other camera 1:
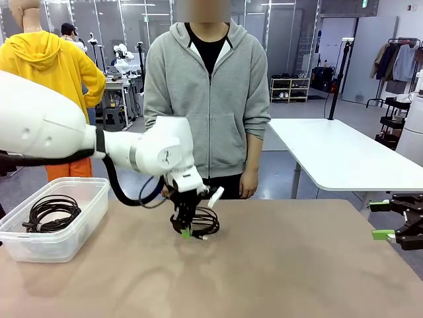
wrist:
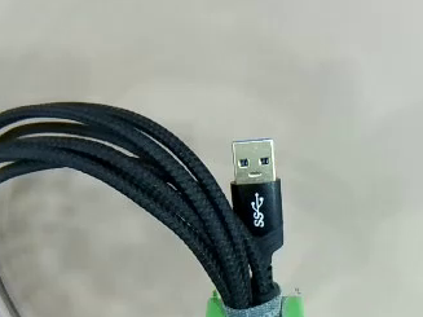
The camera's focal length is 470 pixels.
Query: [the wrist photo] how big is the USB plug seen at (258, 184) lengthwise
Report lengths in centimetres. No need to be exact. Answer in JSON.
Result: {"answer_cm": 3}
